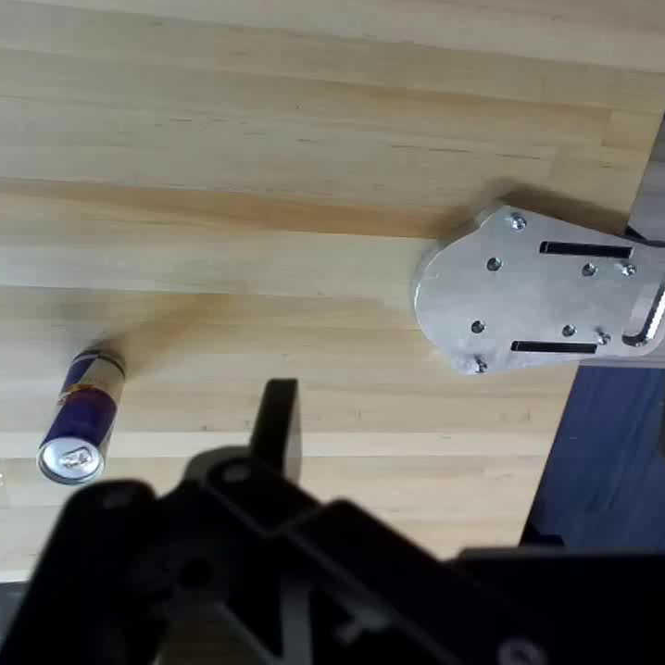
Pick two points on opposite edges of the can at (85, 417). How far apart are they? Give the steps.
Actual size ≈ 4.7 cm
Endpoints: (57, 409), (112, 425)
Size in pixels = √((112 − 57)² + (425 − 409)²) = 57 px
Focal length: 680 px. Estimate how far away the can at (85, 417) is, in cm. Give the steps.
Distance = focal length × actual size ÷ size in pixels = 680 × 4.7 ÷ 57 = 56.1 cm
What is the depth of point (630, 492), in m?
1.952
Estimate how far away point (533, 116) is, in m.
0.592
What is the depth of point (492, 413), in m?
0.753
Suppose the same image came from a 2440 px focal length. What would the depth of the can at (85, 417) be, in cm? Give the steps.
Distance = focal length × actual size ÷ size in pixels = 2440 × 4.7 ÷ 57 = 201.2 cm
